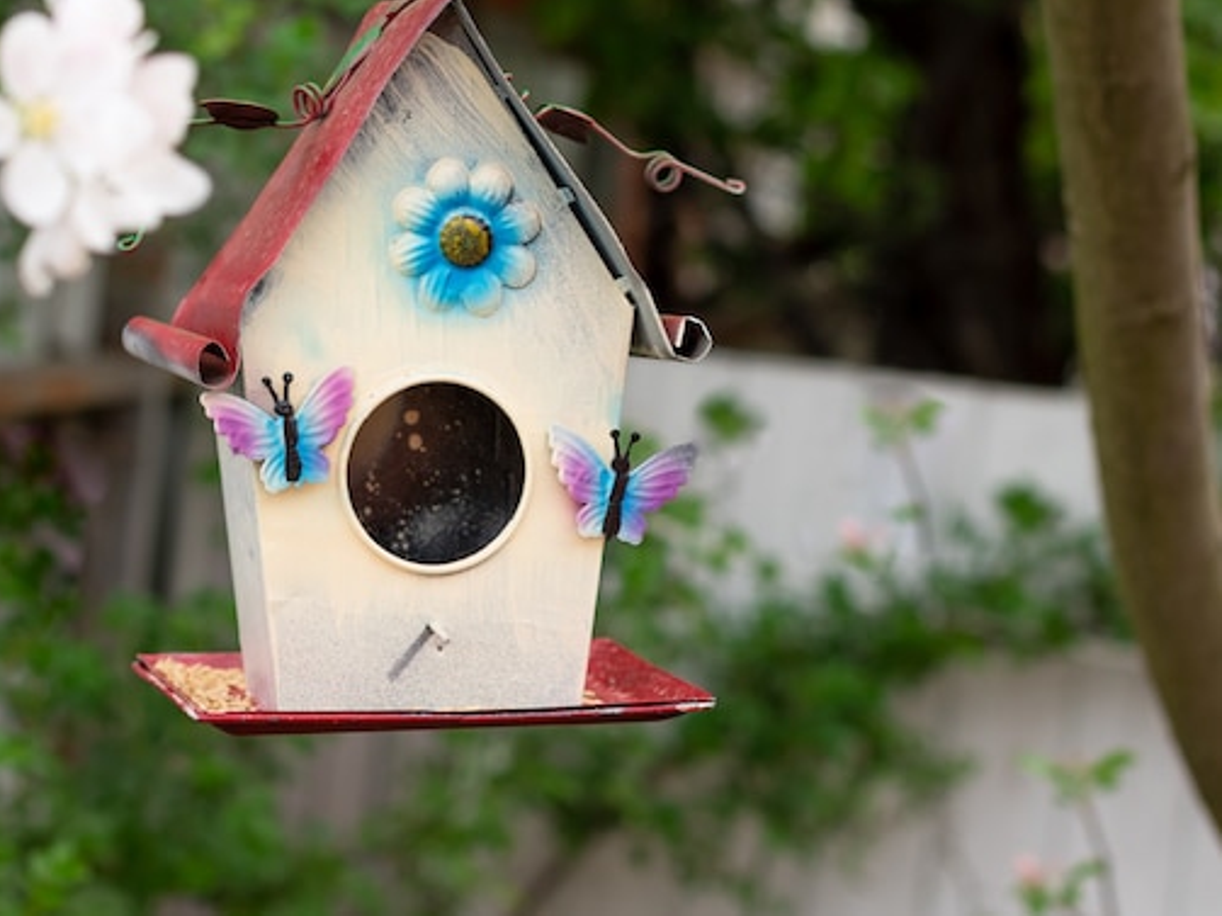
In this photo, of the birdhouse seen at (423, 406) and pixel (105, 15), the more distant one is the birdhouse seen at (423, 406).
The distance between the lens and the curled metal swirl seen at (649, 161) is 90.5 cm.
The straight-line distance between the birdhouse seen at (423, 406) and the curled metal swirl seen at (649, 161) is 10.2 cm.
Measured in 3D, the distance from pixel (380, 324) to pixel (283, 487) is 5.6 cm.
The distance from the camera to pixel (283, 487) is 90.3 cm.
